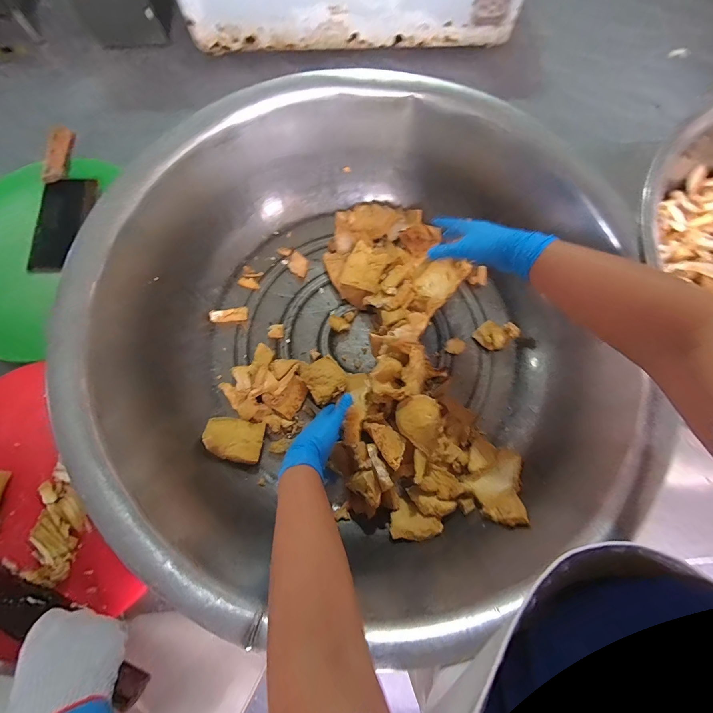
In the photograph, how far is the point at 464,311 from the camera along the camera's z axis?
60.1 centimetres

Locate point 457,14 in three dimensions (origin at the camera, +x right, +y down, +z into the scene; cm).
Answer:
(55.1, -187.2, 175.5)

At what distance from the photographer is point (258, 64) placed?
74.71 inches

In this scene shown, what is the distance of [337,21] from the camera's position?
5.698ft

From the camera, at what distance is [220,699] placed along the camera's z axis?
1.566ft

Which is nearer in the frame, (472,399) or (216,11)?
(472,399)

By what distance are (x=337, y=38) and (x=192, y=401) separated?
2292 millimetres

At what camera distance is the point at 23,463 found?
0.506 m

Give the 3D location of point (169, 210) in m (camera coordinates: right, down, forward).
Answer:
(-0.281, -0.218, 0.480)

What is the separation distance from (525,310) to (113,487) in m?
0.662

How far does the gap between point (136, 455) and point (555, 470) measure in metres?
0.539

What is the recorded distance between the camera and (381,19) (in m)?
1.728

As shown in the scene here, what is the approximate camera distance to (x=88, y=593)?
455mm

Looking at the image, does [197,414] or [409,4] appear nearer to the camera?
[197,414]

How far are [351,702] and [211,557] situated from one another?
8.10 inches

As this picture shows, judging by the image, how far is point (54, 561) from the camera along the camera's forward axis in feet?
1.476

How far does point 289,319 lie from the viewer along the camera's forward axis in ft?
1.912

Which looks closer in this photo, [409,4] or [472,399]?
[472,399]

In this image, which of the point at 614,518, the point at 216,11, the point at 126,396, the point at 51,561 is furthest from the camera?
the point at 216,11

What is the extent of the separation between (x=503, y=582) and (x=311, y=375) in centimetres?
36.3

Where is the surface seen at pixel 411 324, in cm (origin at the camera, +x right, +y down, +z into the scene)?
(8.8, -5.1, 51.2)

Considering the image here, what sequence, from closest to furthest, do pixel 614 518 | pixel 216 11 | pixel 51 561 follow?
pixel 614 518, pixel 51 561, pixel 216 11

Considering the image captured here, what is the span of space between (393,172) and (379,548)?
0.628 m
